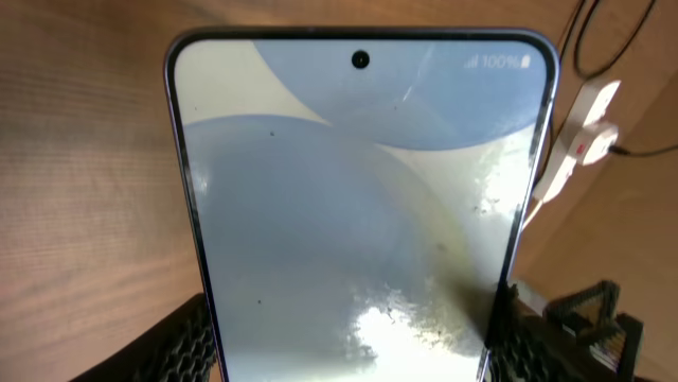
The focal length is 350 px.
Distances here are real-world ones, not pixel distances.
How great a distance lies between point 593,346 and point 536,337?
14.28 inches

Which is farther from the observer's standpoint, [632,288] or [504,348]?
[632,288]

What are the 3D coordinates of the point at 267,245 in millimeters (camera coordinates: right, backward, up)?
(-17, -79, -12)

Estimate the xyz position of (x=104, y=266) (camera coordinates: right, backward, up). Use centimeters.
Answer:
(-14.4, -20.8, -4.6)

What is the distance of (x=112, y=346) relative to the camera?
247 millimetres

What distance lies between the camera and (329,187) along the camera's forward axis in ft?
0.240

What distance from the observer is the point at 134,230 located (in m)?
0.207

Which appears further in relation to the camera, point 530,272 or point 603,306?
point 530,272

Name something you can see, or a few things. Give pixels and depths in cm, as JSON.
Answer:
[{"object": "phone", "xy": [360, 202], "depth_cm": 7.4}]

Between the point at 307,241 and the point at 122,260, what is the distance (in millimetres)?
189

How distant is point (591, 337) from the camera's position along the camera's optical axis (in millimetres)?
326

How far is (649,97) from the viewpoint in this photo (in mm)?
674

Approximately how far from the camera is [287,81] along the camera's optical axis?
65mm

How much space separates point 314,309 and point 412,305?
2.4cm

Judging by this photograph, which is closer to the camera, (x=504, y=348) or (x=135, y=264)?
(x=504, y=348)

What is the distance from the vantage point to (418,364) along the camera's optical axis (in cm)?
9.3

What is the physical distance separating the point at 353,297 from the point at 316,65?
54mm

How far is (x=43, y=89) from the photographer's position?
0.479ft
